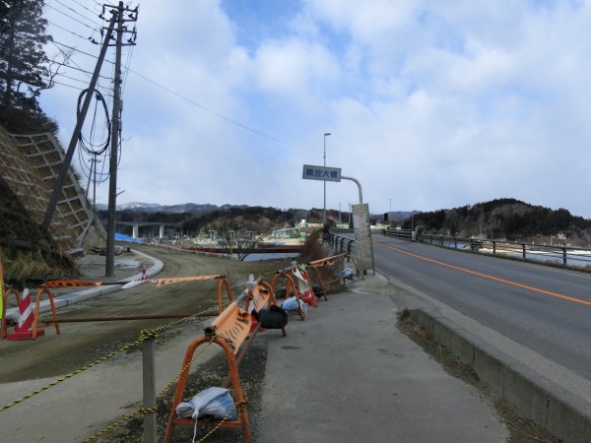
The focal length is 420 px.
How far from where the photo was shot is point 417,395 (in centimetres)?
417

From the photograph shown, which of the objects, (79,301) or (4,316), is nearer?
(4,316)

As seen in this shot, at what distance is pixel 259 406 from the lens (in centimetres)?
395

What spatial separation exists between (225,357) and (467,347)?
10.2 feet

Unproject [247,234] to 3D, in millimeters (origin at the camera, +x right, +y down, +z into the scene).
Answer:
(-6940, 1932, 60500)

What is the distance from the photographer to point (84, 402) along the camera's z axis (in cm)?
423

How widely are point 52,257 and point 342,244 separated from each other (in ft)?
37.5

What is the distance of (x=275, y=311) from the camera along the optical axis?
259 inches

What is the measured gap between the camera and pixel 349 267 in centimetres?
1479

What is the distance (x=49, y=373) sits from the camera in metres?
5.32

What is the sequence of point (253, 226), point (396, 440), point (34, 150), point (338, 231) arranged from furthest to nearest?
point (253, 226) → point (338, 231) → point (34, 150) → point (396, 440)

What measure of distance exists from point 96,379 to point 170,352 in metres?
1.27

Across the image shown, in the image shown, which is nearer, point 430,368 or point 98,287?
point 430,368

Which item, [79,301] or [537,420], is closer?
[537,420]

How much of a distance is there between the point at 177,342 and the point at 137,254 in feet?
95.5

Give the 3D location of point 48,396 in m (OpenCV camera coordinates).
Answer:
(-2.65, 1.87, 4.46)

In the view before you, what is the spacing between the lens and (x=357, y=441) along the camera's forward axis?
326 centimetres

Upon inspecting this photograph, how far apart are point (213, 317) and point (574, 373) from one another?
6580mm

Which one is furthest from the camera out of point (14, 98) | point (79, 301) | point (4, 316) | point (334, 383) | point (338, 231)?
point (338, 231)

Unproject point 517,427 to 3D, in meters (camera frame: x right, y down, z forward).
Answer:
(1.85, 1.72, 3.46)

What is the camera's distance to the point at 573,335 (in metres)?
6.75

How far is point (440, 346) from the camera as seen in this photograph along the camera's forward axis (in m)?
5.81

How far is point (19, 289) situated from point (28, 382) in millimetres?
8478
